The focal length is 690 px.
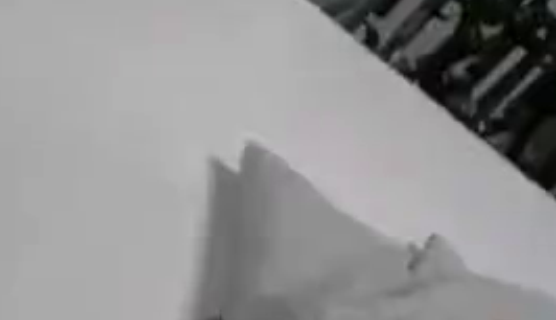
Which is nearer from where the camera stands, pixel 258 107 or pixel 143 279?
pixel 143 279

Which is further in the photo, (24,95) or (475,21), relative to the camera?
(475,21)

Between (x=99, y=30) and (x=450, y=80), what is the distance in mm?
1023

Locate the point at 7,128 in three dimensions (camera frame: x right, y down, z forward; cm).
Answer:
(-9.6, -1.1, 25.3)

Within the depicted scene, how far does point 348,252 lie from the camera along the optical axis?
1.099 feet

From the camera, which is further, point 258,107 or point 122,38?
point 258,107

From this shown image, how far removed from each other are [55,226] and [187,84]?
146 millimetres

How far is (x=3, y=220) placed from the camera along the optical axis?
22.2 cm

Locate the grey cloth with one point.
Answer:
[320,279]

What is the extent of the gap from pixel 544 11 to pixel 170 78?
1012 millimetres

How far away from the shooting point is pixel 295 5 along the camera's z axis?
0.595 m

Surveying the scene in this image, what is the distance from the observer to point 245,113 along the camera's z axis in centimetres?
39.0

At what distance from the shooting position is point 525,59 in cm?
130.9

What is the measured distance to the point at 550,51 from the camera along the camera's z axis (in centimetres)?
127.9

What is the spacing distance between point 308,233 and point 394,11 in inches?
41.48

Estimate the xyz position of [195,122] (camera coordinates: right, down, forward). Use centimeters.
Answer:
(-4.0, -1.9, 34.5)

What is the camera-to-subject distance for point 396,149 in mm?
518

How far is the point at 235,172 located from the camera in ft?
1.116
